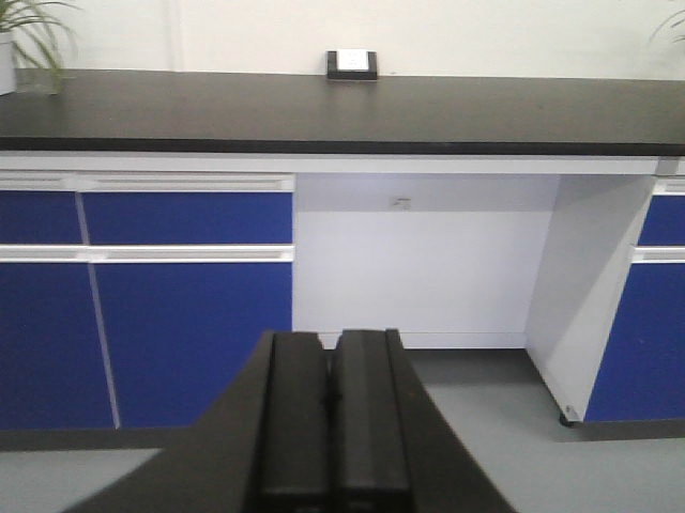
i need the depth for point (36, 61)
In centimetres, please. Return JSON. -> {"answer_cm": 133.2}
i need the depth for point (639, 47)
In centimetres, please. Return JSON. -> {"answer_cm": 158.5}
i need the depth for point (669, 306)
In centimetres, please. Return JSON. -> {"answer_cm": 113.1}
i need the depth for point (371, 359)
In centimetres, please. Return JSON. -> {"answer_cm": 10.2}
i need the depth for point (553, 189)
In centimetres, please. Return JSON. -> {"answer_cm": 141.0}
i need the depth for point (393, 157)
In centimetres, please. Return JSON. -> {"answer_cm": 95.1}
